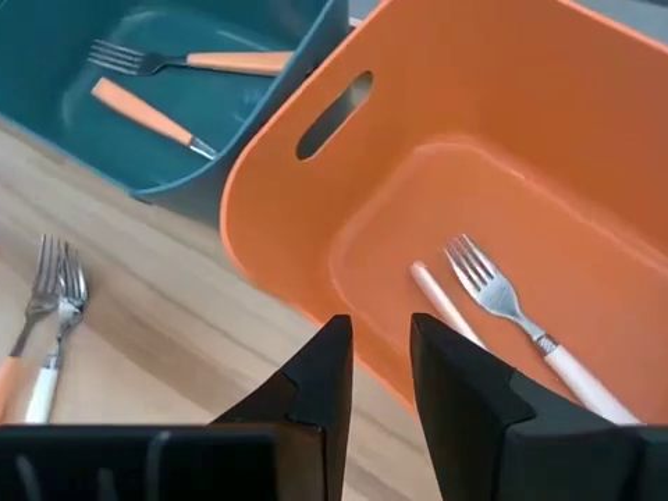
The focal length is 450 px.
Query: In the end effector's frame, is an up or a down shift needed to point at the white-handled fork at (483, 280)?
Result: In the tool frame, the vertical direction toward the white-handled fork at (483, 280) is down.
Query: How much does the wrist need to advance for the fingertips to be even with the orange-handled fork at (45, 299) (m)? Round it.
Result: Something like 0.22 metres.
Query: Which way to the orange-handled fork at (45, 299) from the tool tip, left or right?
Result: It's left for the orange-handled fork at (45, 299).
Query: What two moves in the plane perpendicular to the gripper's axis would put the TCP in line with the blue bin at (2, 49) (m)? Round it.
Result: To center the blue bin at (2, 49) on the tool axis, the gripper moves 0.27 metres left and 0.08 metres up.
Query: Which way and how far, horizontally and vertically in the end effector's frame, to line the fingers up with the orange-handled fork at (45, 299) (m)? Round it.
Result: Move the gripper 0.24 metres left and 0.10 metres down.
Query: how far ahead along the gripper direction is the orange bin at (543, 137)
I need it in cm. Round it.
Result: About 18 centimetres.
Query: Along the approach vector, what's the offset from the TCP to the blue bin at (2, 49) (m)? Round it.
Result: Estimated 0.27 metres.
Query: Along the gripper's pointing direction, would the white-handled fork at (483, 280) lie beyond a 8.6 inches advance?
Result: No
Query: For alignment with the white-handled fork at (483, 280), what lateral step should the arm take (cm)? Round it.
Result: 8 centimetres right or so.
